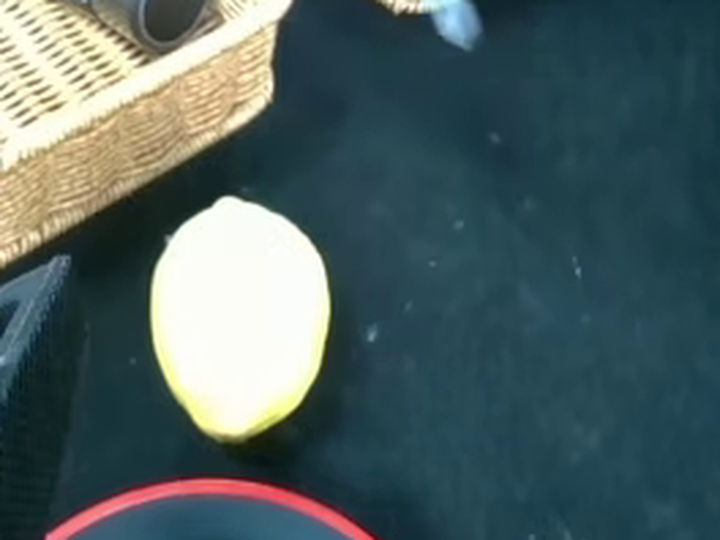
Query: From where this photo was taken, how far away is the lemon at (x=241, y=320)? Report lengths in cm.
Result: about 29.7 centimeters
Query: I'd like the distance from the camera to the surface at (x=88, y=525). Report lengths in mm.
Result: about 266 millimeters
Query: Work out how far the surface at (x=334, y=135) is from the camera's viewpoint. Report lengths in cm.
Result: about 40.1 centimeters
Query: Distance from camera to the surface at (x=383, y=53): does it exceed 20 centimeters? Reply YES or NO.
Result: YES
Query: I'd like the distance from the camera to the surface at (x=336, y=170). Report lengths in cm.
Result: about 39.3 centimeters
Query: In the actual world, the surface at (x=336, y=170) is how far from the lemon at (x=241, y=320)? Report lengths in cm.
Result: about 11.7 centimeters
